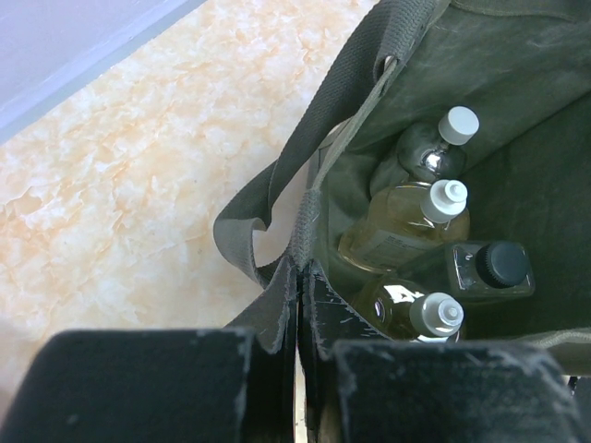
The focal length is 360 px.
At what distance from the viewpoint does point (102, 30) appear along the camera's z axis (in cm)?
47.4

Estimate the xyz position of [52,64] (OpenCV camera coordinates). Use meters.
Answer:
(-0.311, -0.198, 0.447)

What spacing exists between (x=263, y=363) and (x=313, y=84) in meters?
0.517

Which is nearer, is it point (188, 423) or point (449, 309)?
point (188, 423)

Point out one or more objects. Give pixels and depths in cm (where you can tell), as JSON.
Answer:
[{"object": "loop handle", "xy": [242, 230]}, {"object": "black cap", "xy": [499, 266], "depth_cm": 25.7}]

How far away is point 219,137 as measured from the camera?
463 millimetres

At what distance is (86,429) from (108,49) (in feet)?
1.876

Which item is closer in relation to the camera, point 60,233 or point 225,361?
point 225,361

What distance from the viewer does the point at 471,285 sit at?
0.886 feet

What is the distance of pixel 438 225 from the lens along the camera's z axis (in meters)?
0.298

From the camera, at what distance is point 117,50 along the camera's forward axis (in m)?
0.485

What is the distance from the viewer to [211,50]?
0.506 meters

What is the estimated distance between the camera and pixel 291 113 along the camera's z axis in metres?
0.492

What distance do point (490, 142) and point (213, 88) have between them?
35.1 centimetres

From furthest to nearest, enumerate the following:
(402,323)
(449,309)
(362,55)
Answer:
(402,323)
(449,309)
(362,55)

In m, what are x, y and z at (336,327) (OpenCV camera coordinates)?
(0.008, 0.024, 0.081)

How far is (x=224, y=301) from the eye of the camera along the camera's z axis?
399 millimetres

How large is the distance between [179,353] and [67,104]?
523 millimetres
